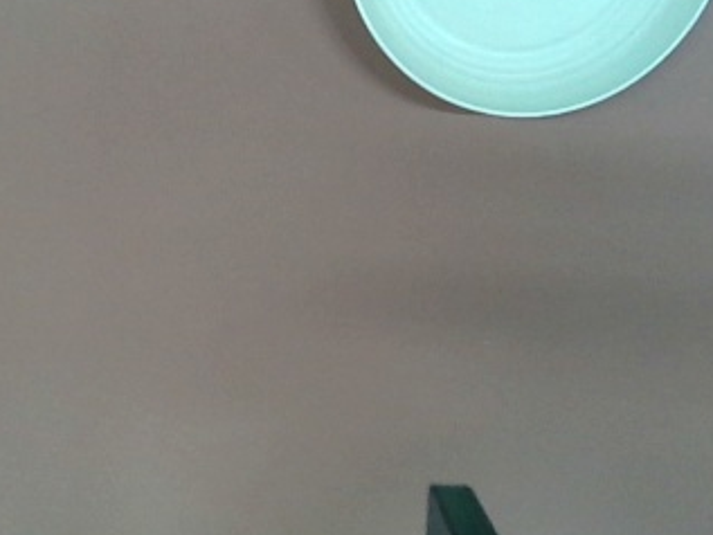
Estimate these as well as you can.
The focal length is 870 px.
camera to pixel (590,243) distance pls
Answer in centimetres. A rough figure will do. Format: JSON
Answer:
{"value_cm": 61}
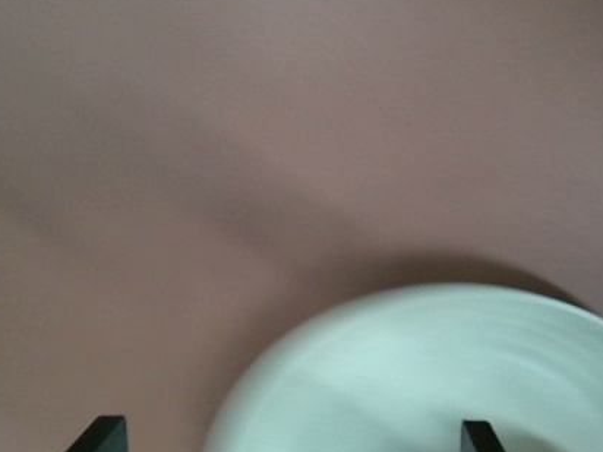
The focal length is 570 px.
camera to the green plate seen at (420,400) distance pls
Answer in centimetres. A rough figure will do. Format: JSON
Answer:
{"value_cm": 26}
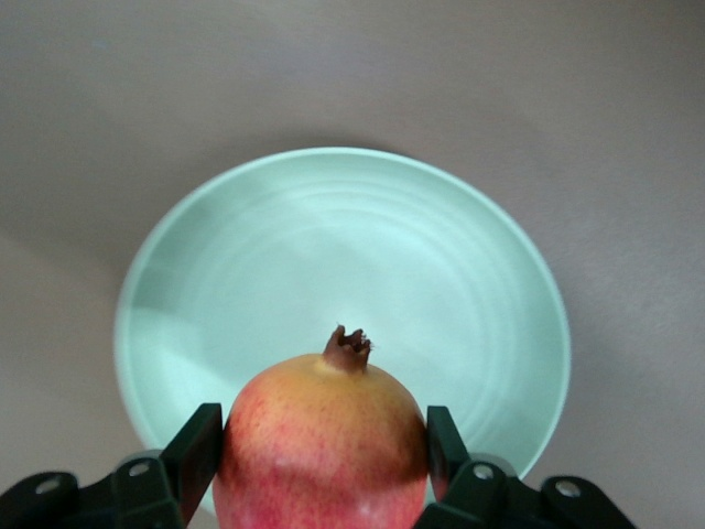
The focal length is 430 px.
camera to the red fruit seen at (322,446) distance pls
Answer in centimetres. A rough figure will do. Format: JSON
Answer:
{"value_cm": 12}
